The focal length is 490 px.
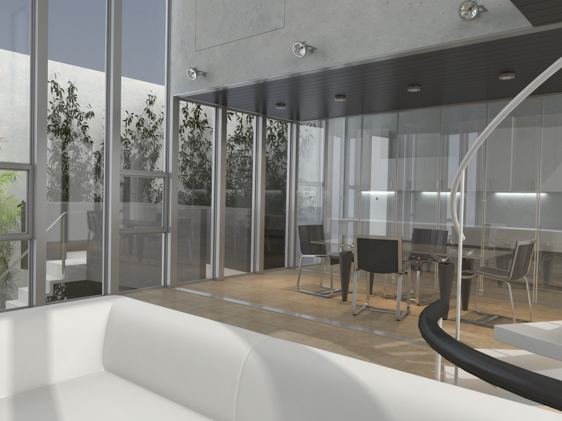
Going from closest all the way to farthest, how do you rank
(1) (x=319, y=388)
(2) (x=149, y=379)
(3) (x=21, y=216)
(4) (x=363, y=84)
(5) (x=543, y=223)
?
1. (1) (x=319, y=388)
2. (2) (x=149, y=379)
3. (3) (x=21, y=216)
4. (4) (x=363, y=84)
5. (5) (x=543, y=223)

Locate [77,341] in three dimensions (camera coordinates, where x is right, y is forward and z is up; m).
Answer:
(-1.06, 2.53, -0.68)

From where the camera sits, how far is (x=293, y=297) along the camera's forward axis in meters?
6.40

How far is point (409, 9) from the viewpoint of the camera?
4.47 metres

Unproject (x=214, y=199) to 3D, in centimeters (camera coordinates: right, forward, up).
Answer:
(-103, 754, 17)

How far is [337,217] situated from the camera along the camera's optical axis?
8.28 m

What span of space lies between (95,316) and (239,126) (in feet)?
18.4

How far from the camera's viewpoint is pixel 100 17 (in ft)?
19.7

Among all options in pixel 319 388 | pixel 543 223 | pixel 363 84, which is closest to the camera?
pixel 319 388

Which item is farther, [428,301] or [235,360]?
[428,301]

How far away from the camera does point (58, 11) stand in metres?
5.62

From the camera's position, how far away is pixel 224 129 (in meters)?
7.49

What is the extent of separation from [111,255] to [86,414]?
169 inches

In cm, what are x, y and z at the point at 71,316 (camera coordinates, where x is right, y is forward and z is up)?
(-110, 255, -56)

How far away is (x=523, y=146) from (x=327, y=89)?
107 inches

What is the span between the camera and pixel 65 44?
570cm

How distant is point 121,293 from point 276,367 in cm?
495

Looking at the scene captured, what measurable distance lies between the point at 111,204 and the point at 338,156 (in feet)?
12.7

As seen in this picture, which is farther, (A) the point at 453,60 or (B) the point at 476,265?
(B) the point at 476,265

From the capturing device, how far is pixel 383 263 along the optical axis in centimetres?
533

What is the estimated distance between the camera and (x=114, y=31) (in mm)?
6044

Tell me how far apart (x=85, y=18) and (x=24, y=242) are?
275 centimetres

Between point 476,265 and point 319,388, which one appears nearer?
point 319,388
